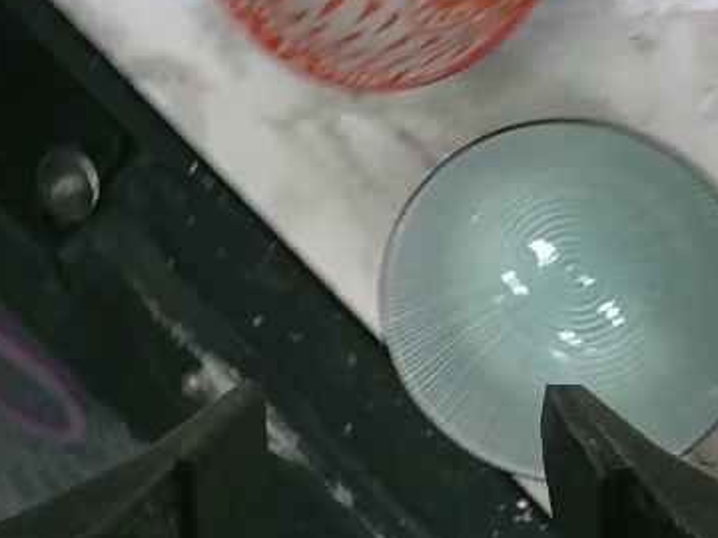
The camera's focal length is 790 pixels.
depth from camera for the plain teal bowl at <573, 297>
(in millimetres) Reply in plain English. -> 275 mm or so.
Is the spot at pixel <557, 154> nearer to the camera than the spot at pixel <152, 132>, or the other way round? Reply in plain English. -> Looks like the spot at pixel <557, 154>.
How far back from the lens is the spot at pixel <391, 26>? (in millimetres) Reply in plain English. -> About 262 mm from the camera.
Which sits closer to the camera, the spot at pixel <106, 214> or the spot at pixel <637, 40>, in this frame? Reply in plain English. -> the spot at pixel <637, 40>
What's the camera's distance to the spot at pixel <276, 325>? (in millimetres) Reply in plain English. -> The depth is 336 mm.
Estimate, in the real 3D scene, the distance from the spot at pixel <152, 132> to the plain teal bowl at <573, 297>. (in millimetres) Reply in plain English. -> Best guess: 183 mm.
